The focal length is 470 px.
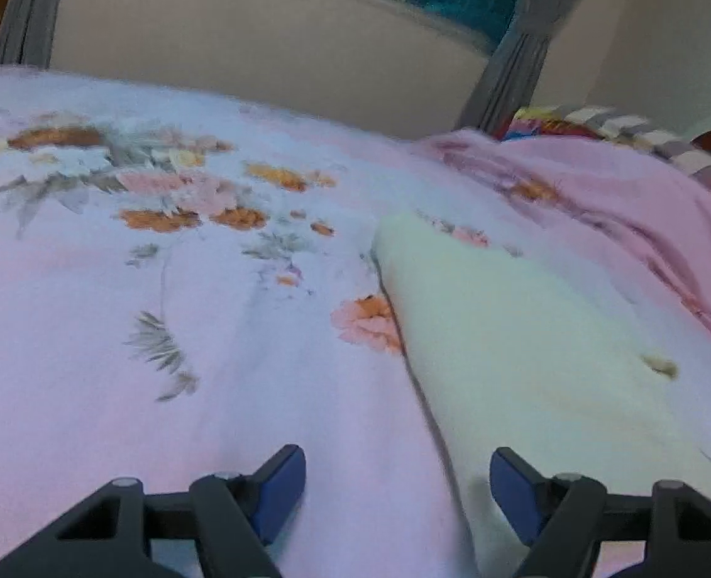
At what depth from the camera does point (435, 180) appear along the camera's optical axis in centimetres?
70.6

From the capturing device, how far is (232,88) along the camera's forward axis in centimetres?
151.8

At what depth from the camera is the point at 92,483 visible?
11.8cm

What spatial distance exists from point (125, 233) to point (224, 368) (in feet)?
0.453

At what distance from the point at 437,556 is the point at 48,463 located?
0.131 meters

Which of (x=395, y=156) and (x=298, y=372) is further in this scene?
(x=395, y=156)

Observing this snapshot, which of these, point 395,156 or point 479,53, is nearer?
point 395,156

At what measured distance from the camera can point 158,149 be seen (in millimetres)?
444

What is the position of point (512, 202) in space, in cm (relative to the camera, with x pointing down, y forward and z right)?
(-14.9, 74.6, 25.8)

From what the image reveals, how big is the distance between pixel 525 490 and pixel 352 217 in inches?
13.12

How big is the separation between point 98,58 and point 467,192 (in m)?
1.465

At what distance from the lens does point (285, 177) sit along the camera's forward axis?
1.549ft

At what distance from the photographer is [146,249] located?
0.836ft

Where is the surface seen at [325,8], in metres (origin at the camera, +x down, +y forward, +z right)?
(-1.000, 1.448, -0.127)

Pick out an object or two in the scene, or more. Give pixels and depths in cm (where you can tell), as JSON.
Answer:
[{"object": "folded cream cloth", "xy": [523, 351]}, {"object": "floral pink bed", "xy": [95, 359], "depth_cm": 16.6}]

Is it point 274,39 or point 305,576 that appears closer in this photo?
point 305,576

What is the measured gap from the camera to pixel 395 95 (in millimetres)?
1624

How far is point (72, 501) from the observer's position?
109mm
